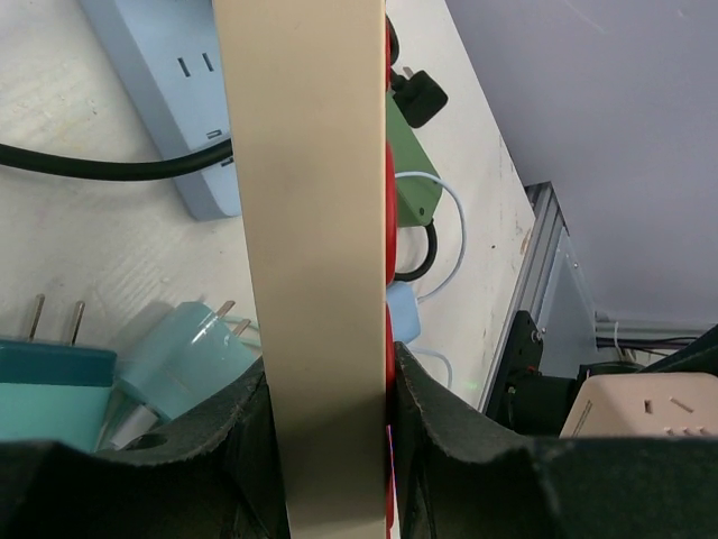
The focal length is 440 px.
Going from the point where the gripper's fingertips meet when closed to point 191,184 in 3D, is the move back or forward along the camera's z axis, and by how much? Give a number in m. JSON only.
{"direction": "forward", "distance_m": 0.045}

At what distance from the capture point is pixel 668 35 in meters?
0.413

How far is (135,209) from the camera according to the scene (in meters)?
0.190

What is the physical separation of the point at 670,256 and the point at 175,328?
0.658 m

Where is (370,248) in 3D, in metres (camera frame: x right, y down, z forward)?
(0.001, -0.005, 0.087)

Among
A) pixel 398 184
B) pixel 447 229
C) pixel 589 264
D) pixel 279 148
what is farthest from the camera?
pixel 589 264

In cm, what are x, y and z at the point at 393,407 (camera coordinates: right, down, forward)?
(0.7, 3.5, 11.6)

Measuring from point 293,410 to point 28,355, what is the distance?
9.8 centimetres

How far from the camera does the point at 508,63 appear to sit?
48.9 cm

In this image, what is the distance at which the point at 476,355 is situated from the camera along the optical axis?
0.422 meters

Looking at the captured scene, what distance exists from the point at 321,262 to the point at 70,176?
126mm

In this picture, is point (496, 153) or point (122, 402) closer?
point (122, 402)

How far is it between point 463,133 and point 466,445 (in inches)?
15.80

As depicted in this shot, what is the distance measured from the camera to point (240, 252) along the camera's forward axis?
229 millimetres

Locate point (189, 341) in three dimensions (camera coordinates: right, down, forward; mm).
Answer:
(-71, 28, 176)

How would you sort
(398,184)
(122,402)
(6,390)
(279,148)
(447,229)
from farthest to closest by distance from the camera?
(447,229)
(398,184)
(122,402)
(6,390)
(279,148)

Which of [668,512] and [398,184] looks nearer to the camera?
[668,512]

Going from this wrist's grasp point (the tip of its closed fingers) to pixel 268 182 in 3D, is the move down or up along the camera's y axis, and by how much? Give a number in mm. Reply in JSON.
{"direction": "up", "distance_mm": 41}

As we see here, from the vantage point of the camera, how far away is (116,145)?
0.185m

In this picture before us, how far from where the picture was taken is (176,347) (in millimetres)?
172

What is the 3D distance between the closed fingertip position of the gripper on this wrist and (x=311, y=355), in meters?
0.052

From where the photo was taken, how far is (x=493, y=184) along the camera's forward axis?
471 mm

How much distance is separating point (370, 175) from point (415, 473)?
5.7 centimetres

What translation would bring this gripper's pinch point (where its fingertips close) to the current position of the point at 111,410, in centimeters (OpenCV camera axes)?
(-9.0, 2.8, 1.8)

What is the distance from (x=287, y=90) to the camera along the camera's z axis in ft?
0.244

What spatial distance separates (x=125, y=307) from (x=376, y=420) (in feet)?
0.441

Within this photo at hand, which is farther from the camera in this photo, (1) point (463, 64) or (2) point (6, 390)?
(1) point (463, 64)
